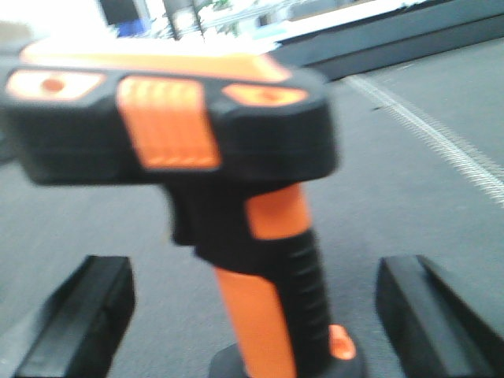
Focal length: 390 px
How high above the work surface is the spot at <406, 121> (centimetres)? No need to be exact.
Approximately 0 cm

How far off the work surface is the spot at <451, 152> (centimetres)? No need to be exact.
Approximately 0 cm

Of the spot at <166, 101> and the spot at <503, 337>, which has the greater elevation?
The spot at <166, 101>

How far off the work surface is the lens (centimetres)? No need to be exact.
Approximately 19 cm

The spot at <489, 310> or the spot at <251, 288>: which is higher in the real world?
The spot at <489, 310>

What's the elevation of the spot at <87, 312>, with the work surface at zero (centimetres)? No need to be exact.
Approximately 13 cm

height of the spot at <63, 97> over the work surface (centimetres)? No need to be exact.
Approximately 17 cm

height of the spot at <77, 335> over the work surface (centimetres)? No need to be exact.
Approximately 13 cm

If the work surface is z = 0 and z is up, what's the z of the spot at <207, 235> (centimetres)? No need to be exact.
Approximately 11 cm

